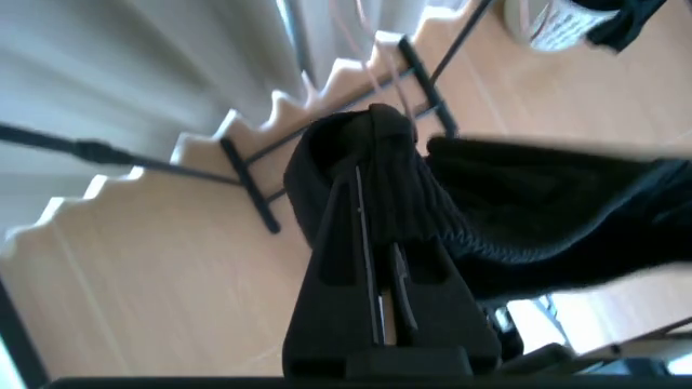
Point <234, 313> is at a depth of 1.29 m.
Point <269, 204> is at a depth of 1.31 m.
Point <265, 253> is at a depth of 1.31 m.
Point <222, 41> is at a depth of 0.81 m.
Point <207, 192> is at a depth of 1.33 m.
